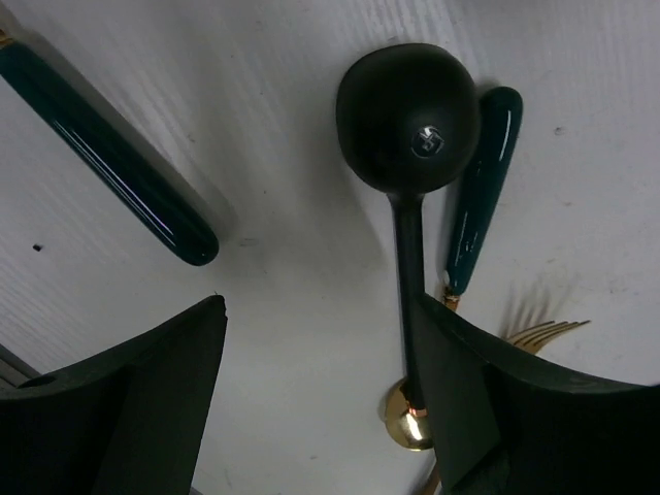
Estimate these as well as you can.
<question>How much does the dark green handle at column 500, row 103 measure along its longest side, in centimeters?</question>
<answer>8.2 cm</answer>
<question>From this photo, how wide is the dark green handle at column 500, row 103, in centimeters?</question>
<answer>1.3 cm</answer>
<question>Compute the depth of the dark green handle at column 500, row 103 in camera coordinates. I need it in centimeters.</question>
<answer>13.1 cm</answer>
